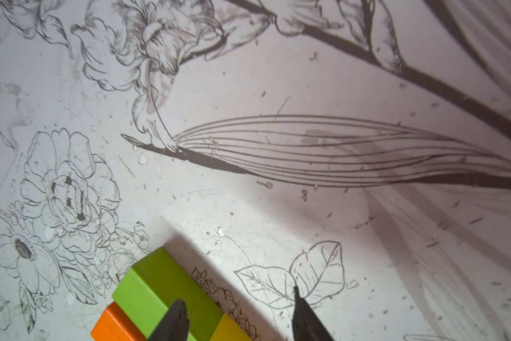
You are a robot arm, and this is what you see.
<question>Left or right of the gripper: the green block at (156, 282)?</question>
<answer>left</answer>
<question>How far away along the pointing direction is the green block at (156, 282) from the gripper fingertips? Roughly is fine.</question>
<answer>4 centimeters</answer>
